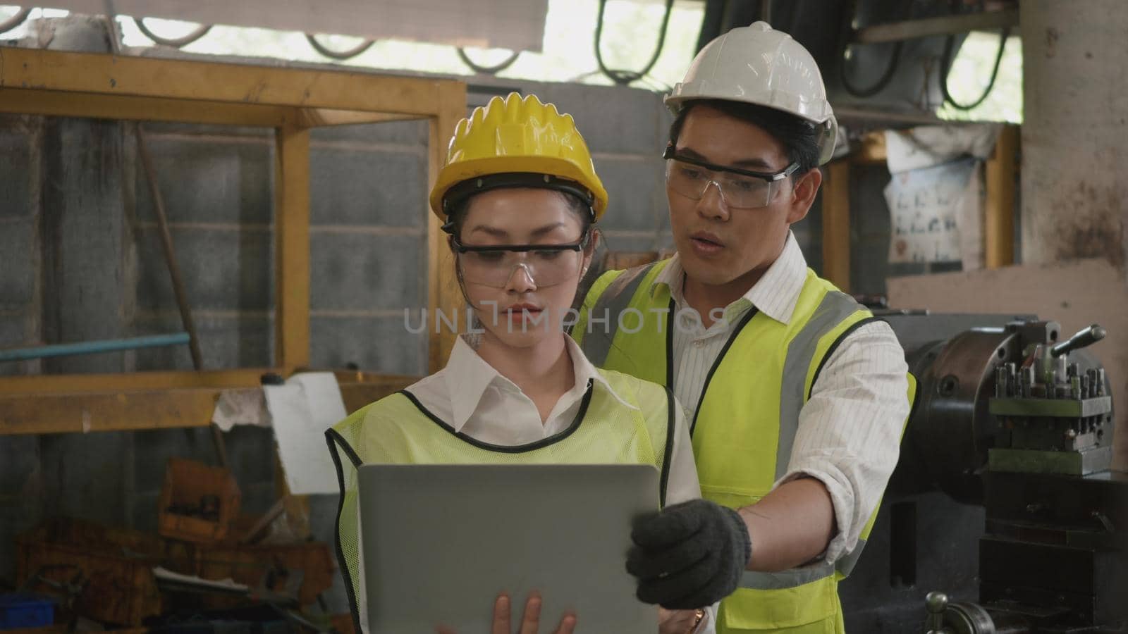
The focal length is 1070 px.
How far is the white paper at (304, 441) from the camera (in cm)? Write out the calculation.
Opposite edges: (298, 373), (326, 495)
Physical size ≈ 28.4 cm
Apparent size = sqrt((326 - 298)^2 + (495 - 373)^2) = 125 px
Depth = focal length * physical size / apparent size = 1070 * 28.4 / 125 = 243.1 cm
